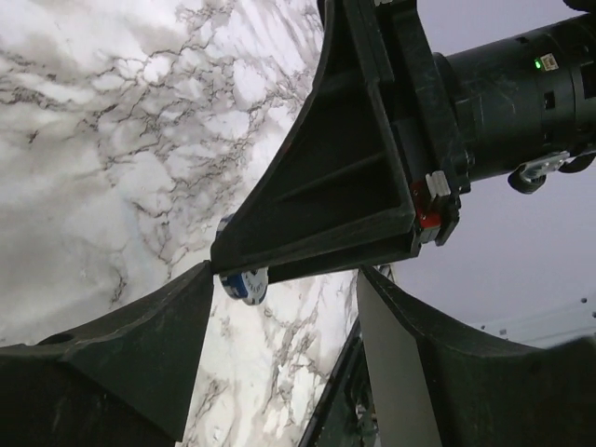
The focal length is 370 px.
does the blue-and-white chip fall within 5 centimetres of gripper tips
yes
How far are the pincers' tips from the marble?
about 15.9 centimetres
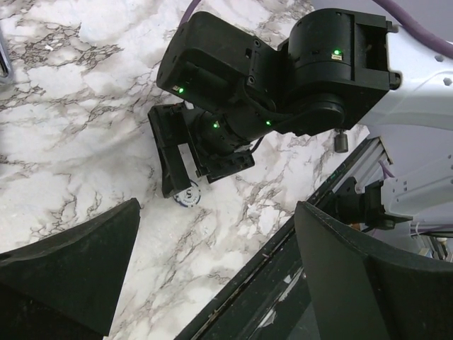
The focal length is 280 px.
does the marble fall within 55 centimetres of gripper tips
yes
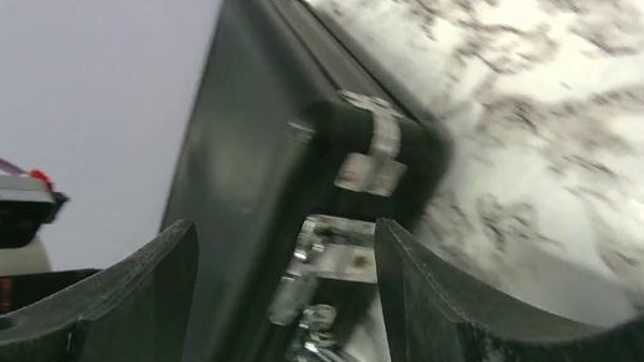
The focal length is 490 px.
does the case at column 298, row 140 fall within 6 centimetres of gripper tips
yes
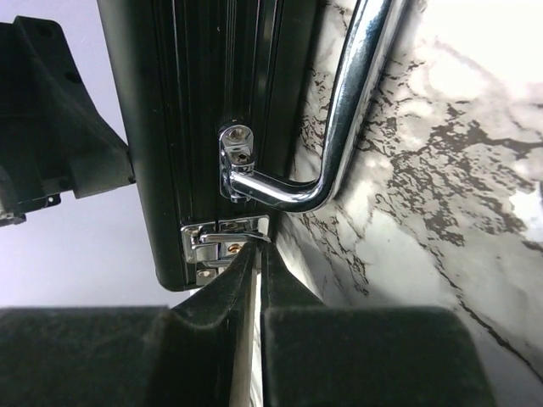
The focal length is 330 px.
does the handle fall within 20 centimetres of gripper tips
yes
